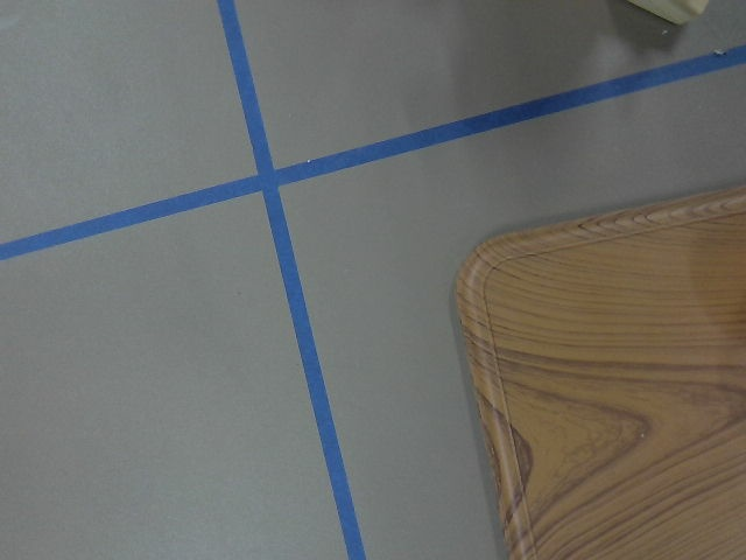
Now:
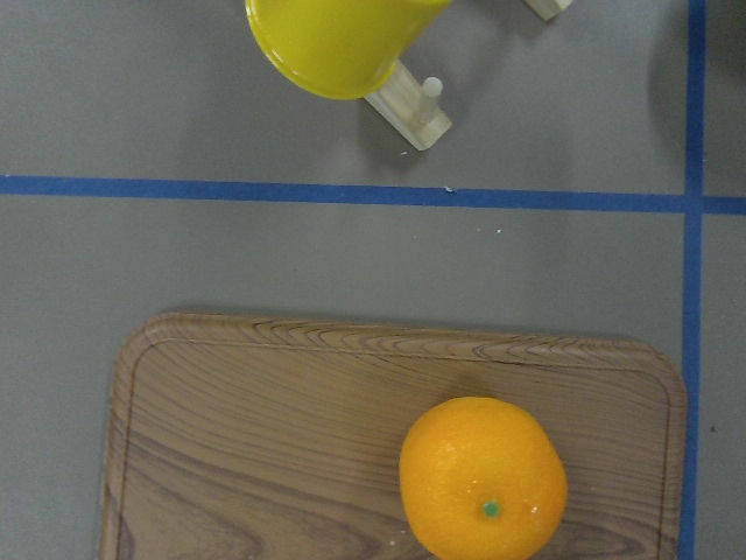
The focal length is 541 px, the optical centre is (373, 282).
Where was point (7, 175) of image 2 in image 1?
[309, 161]
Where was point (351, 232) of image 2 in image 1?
[636, 119]
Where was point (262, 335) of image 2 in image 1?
[592, 231]
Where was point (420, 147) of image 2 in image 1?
[682, 20]
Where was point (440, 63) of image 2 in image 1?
out of view
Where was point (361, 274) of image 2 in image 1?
[658, 155]
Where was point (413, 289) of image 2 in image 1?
[711, 155]
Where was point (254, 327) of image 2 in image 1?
[581, 227]
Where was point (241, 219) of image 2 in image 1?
[530, 137]
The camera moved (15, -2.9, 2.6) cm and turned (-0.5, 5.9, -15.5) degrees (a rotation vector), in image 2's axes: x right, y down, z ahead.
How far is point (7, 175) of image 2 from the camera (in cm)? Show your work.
Same point in image 1: (309, 161)
Lens distortion: small
Corrected for the turn = (309, 161) rotated by (0.5, -5.9, 15.5) degrees = (288, 134)
Disparity in x = 288 - 7 = 281 px
Pixels from centre = 288 - 373 = -85 px
Depth = (focal length * move right - pixels from centre * move ahead) / disparity = (541 * 15 - (-85) * 2.6) / 281 = (8115 - (-221)) / 281 = 8336 / 281 = 29.7 cm
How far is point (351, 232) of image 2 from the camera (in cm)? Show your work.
Same point in image 1: (636, 119)
Lens distortion: small
Corrected for the turn = (636, 119) rotated by (0.5, -5.9, 15.5) degrees = (604, 187)
Disparity in x = 604 - 351 = 253 px
Pixels from centre = 604 - 373 = 231 px
Depth = (focal length * move right - pixels from centre * move ahead) / disparity = (541 * 15 - 231 * 2.6) / 253 = (8115 - 600.6) / 253 = 7514.4 / 253 = 29.7 cm
